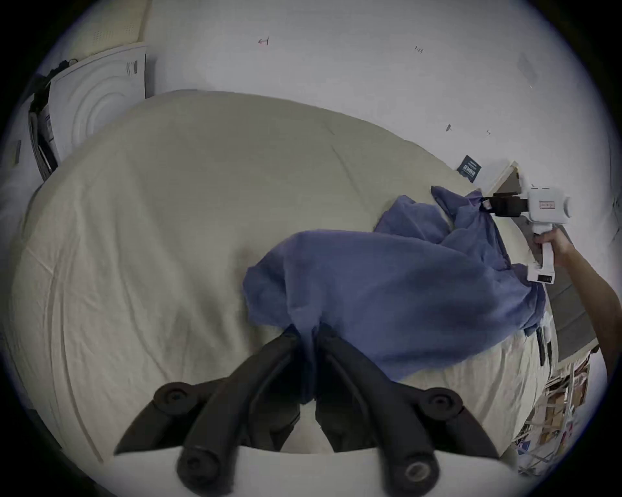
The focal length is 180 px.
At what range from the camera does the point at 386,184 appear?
29.3 centimetres

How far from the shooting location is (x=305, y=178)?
0.232m

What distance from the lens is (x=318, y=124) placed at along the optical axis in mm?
421

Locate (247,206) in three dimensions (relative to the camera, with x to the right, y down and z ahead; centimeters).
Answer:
(-6.5, -4.4, 17.8)

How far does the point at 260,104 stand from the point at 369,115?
1.677ft

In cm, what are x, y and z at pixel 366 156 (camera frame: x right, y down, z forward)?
(11.7, -19.9, 35.1)

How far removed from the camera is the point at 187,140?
228mm

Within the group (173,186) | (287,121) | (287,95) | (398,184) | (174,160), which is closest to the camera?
(173,186)

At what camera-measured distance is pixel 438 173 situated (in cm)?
51.8

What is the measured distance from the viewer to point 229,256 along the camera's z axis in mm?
142

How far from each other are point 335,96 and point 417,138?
46.5cm

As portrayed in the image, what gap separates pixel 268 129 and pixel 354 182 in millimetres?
209

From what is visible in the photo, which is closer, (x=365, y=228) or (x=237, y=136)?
(x=365, y=228)

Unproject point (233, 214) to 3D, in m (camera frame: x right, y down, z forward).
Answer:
(-0.076, -0.034, 0.168)

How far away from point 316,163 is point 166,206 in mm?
216

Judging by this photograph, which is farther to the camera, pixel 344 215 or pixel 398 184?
pixel 398 184

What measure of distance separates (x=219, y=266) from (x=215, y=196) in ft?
0.277

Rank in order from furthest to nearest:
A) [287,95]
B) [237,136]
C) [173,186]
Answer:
[287,95] > [237,136] > [173,186]

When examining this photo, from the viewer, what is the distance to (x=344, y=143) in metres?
0.365

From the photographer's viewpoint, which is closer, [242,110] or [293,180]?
[293,180]

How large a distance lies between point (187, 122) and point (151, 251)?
33.9cm

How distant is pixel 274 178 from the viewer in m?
0.216

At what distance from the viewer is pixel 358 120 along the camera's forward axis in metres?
0.644
